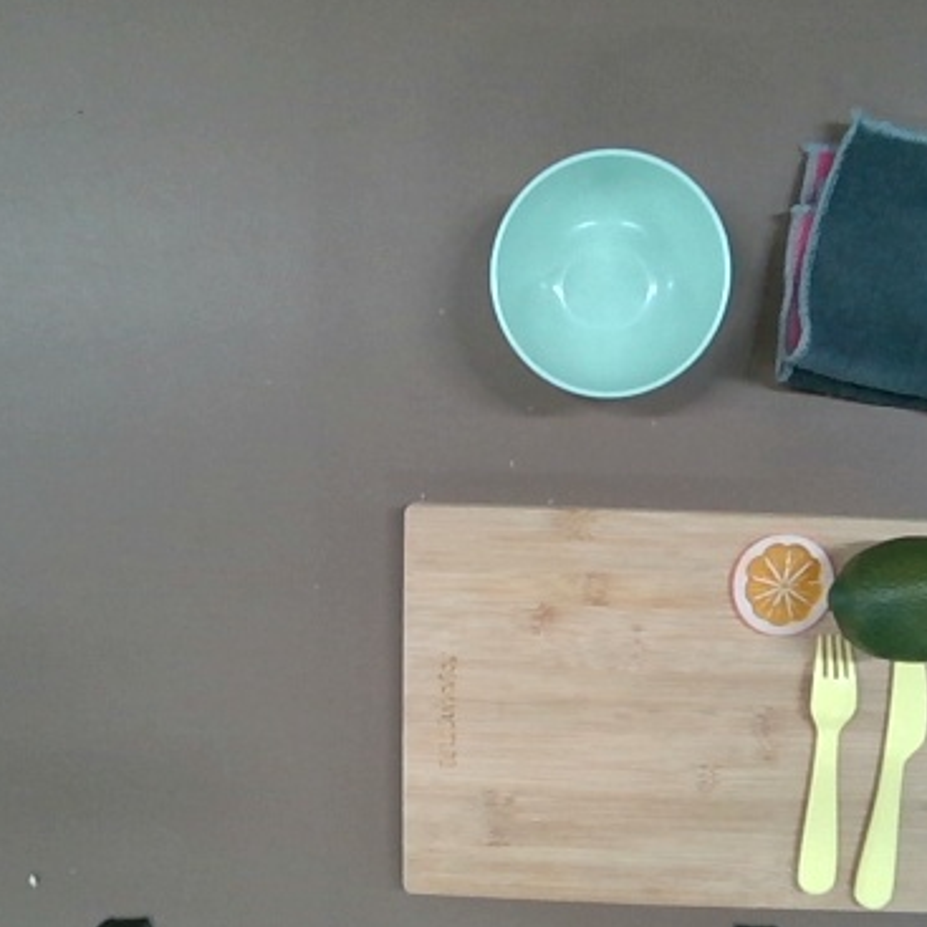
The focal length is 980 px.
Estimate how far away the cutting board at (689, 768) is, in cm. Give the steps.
Actual size ≈ 23.7 cm
Endpoints: (685, 906), (697, 514)
Apparent size = √((697 − 685)² + (906 − 514)²) = 392 px
Distance from the camera = focal length × actual size / apparent size = 980 × 23.7 / 392 = 59.2 cm
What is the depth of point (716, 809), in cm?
57.7
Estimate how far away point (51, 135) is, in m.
0.534
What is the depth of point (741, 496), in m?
0.556
